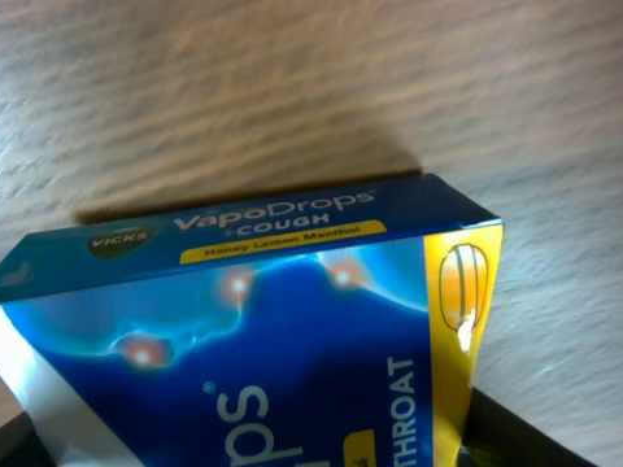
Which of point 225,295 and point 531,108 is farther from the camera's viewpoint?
point 531,108

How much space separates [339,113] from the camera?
0.085 meters

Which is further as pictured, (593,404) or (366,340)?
(593,404)

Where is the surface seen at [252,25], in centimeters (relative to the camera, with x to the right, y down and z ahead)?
(-1.1, -3.8, 7.6)

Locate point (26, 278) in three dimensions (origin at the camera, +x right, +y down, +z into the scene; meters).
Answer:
(-0.044, 0.007, 0.061)

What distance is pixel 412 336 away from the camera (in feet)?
0.217

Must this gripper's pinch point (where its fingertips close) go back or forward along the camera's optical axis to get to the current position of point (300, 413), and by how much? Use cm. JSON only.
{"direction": "back", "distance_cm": 2.8}

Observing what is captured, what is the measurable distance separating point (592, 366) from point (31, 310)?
13.4cm

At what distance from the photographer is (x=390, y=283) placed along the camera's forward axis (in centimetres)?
6.3

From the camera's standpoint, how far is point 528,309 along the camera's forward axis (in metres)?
0.109

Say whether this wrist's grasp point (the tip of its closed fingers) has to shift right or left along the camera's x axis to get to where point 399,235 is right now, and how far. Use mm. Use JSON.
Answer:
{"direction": "right", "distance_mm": 20}

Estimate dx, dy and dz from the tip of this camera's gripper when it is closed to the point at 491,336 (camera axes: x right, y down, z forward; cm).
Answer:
(5.3, -0.8, 1.7)

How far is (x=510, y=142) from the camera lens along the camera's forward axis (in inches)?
3.60

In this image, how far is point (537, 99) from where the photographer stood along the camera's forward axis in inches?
3.49

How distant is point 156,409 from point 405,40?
7.8 centimetres

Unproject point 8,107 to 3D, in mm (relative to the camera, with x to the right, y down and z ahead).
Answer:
(-58, -24, 76)

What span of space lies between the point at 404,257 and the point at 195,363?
3.5cm

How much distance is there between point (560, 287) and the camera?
0.108 metres

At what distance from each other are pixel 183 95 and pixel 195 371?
5.1 centimetres

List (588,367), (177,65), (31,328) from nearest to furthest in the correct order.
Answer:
(31,328) → (177,65) → (588,367)

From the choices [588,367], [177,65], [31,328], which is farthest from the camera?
[588,367]

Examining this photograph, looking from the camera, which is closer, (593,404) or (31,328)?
(31,328)

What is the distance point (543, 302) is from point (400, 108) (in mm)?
63

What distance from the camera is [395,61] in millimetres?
82

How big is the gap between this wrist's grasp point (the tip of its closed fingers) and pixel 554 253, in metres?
0.072

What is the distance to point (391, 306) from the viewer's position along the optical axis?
2.52 inches

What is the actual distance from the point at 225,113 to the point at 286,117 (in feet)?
0.040
